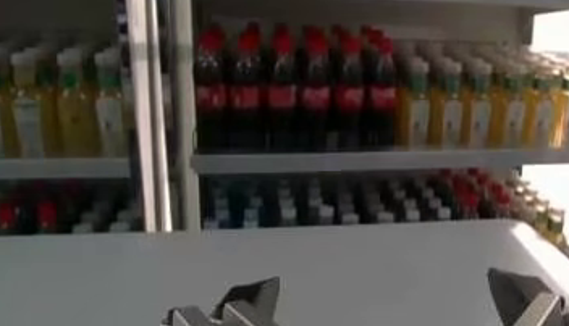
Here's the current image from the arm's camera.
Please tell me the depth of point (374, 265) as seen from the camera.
It's roughly 519 mm from the lens.
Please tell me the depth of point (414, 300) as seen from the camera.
It's roughly 457 mm from the lens.
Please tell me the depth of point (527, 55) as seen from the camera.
It's roughly 1232 mm from the lens.
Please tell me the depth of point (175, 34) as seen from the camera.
It's roughly 1041 mm from the lens.
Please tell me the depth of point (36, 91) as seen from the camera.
It's roughly 1102 mm from the lens.
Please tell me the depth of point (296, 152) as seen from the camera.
It's roughly 1128 mm from the lens.
